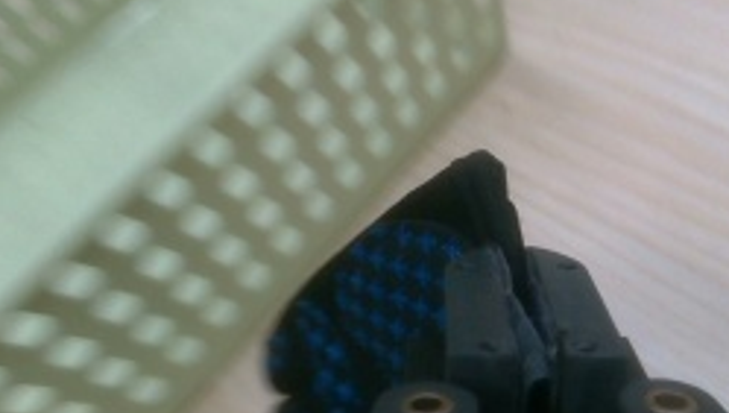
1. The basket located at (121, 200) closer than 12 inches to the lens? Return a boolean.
True
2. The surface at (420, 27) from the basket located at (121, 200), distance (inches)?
4.2 inches
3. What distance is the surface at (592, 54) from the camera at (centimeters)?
22.4 centimeters
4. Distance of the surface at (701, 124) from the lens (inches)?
7.7 inches
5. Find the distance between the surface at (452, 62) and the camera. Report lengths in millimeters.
229 millimeters
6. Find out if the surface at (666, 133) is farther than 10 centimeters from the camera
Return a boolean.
True
